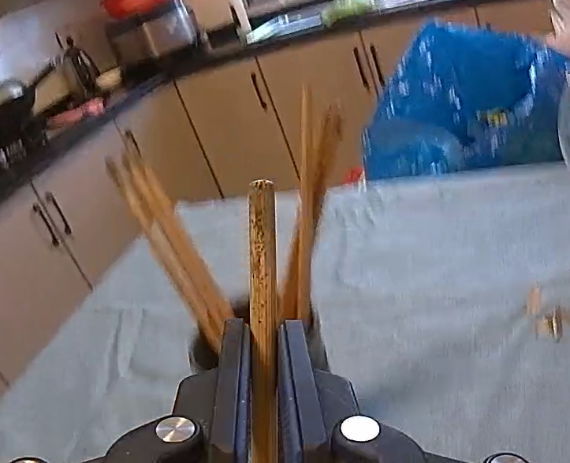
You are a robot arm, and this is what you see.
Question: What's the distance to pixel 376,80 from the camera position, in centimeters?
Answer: 146.0 cm

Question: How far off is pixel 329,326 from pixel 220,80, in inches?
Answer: 55.1 in

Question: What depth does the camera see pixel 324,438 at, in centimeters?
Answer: 7.8 cm

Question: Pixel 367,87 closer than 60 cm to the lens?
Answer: no

